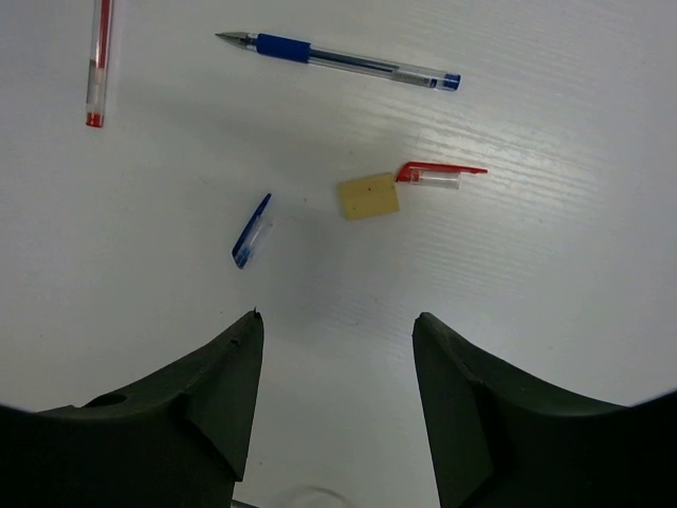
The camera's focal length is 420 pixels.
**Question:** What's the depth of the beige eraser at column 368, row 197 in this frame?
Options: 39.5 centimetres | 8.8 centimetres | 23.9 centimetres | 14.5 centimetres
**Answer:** 23.9 centimetres

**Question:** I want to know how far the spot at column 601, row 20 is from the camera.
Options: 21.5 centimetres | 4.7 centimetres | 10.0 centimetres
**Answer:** 21.5 centimetres

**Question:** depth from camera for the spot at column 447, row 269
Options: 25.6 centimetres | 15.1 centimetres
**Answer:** 25.6 centimetres

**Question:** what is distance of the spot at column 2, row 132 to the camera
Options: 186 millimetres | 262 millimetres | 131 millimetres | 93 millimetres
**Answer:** 262 millimetres

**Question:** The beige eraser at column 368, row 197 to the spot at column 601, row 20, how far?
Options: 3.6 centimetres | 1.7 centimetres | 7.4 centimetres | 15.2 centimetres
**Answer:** 15.2 centimetres

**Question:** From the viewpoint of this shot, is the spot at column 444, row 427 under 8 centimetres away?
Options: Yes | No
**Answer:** No

